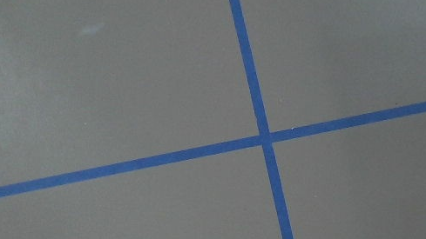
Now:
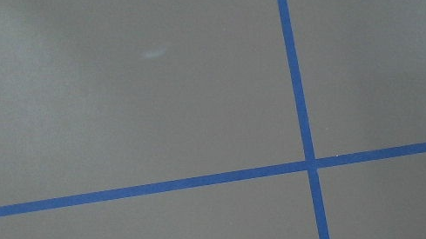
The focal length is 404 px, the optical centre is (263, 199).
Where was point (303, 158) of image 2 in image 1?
[257, 133]
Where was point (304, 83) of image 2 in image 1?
[254, 53]
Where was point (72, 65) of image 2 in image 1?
[2, 45]
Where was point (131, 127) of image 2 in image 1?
[70, 108]
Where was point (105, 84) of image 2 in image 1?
[39, 64]
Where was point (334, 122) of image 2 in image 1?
[287, 93]
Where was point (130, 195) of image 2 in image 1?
[72, 181]
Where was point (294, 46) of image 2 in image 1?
[241, 14]
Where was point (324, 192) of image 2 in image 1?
[280, 167]
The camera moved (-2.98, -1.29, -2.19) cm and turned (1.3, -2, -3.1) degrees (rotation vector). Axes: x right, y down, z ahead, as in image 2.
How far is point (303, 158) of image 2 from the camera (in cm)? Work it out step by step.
In image 1: (257, 133)
Lens distortion: small
With the camera's turn undone = (257, 133) rotated by (-1.3, 2, 3.1) degrees = (274, 143)
Disparity in x = 274 − 303 = -29 px
Pixels from centre = 274 − 263 = 11 px
Depth = (focal length × move right − pixels from centre × move ahead) / disparity = (404 × (-2.98) − 11 × (-2.19)) / (-29) = (-1203.92 − (-24.09)) / (-29) = -1179.83 / (-29) = 40.7 cm
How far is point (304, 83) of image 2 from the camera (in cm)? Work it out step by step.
In image 1: (254, 53)
Lens distortion: small
With the camera's turn undone = (254, 53) rotated by (-1.3, 2, 3.1) degrees = (276, 63)
Disparity in x = 276 − 304 = -28 px
Pixels from centre = 276 − 263 = 13 px
Depth = (focal length × move right − pixels from centre × move ahead) / disparity = (404 × (-2.98) − 13 × (-2.19)) / (-28) = (-1203.92 − (-28.47)) / (-28) = -1175.45 / (-28) = 42.0 cm
